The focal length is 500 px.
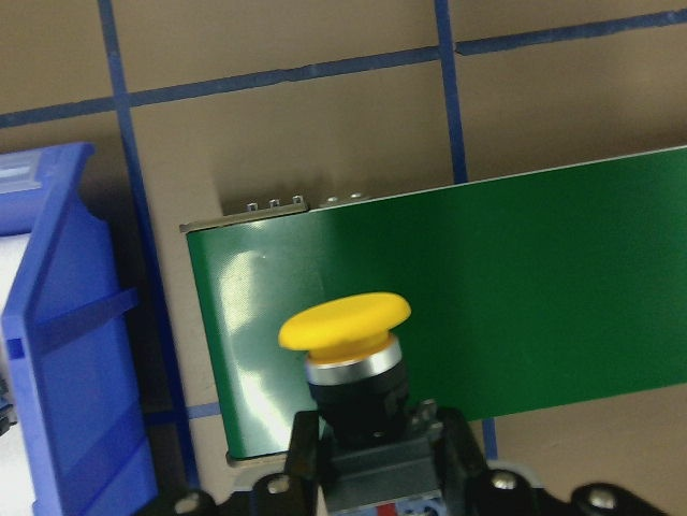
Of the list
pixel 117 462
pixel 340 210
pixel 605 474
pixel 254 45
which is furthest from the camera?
pixel 605 474

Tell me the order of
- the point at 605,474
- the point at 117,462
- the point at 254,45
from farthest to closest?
the point at 605,474
the point at 254,45
the point at 117,462

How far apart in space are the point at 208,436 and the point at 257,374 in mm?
114

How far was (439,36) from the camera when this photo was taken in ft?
1.189

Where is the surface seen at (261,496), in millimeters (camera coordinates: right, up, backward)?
(-18, -50, -105)

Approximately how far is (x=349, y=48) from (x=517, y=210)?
0.169m

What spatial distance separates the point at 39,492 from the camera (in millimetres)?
251

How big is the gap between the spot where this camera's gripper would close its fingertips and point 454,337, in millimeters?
168

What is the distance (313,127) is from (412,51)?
91mm

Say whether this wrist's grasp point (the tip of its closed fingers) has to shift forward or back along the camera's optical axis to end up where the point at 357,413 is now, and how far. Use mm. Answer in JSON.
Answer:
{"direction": "back", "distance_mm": 19}

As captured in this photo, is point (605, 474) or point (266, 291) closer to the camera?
point (266, 291)

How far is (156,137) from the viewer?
1.205 ft

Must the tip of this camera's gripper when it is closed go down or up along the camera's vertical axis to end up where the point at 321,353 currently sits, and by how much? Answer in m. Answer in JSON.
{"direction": "up", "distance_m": 0.030}

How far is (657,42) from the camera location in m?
0.365

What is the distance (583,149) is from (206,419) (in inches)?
14.04

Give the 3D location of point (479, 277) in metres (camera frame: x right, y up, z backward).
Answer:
(0.084, -0.011, -0.314)

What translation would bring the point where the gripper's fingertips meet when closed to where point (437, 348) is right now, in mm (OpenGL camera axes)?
(46, 1, -158)

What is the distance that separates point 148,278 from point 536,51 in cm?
33.5

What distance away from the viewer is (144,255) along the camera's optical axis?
378 mm

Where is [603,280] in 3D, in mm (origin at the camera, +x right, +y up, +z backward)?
(163, -13, -316)

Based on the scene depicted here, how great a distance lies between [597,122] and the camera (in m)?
0.371

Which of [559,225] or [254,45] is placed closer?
[559,225]

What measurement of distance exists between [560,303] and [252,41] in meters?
0.280

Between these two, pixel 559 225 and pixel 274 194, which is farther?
pixel 274 194

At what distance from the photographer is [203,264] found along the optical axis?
0.309 m

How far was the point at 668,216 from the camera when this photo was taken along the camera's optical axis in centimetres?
31.2

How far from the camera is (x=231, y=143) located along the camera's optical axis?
1.210 ft
